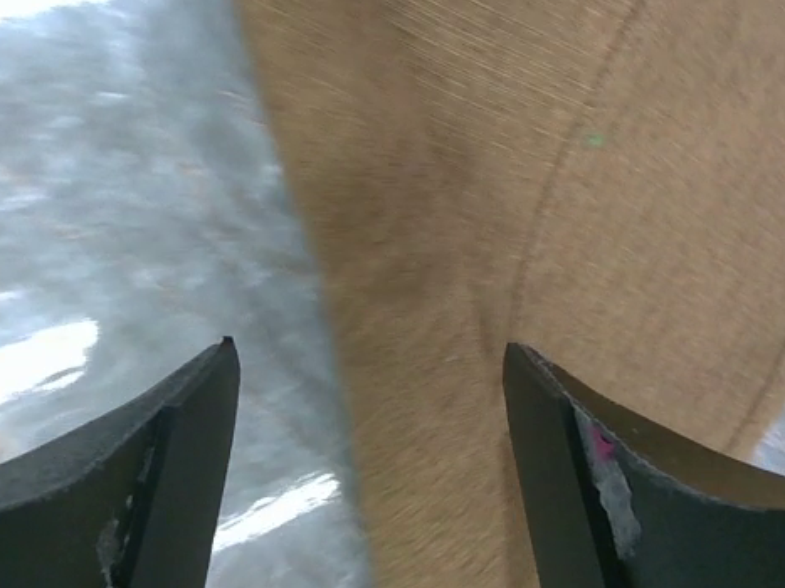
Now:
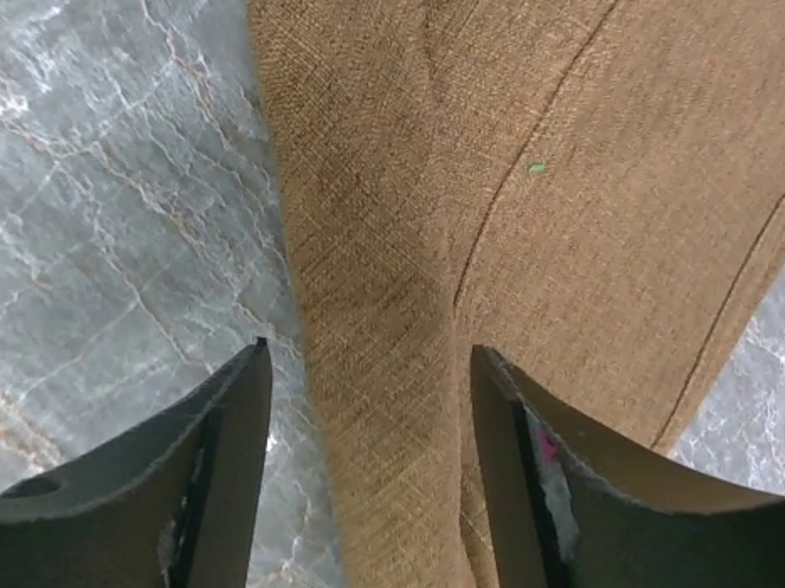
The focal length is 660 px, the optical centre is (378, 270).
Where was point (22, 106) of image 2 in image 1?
[39, 196]
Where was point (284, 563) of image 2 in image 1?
out of view
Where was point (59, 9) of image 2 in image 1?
[74, 118]
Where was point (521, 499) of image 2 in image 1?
on the gripper
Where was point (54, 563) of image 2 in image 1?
on the gripper
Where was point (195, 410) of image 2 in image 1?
on the gripper
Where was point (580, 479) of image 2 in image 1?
on the gripper
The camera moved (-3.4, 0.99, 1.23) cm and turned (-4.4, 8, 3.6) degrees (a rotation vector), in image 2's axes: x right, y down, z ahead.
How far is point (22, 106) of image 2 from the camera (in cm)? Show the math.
Same point in image 1: (39, 196)
Lens distortion: small
Without the rotation = (39, 196) rotated by (4.4, -8, -3.6) degrees = (-98, 162)
Parallax in x = -98 - 22 = -120 px
Pixels from centre = -98 - 378 = -476 px
Depth = (focal length · move right - pixels from centre · move ahead) / parallax = (660 · (-3.4) - (-476) · 1.23) / (-120) = (-2244 - (-585.48)) / (-120) = -1658.52 / (-120) = 13.8 cm
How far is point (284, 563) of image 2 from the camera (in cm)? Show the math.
Same point in image 1: out of view, so can't triangulate
Estimated depth ≈ 19.7 cm
